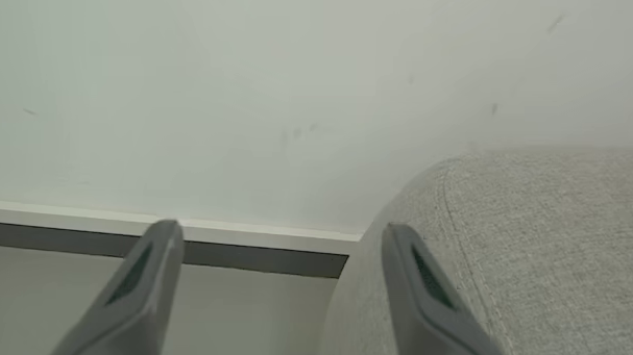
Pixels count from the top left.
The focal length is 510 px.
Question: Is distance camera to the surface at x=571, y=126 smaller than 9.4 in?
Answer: no

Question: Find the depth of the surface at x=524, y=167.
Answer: roughly 10.6 in

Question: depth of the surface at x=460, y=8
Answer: roughly 18.9 in

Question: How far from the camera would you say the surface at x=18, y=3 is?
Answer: roughly 18.4 in

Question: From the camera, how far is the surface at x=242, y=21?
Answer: roughly 19.0 in

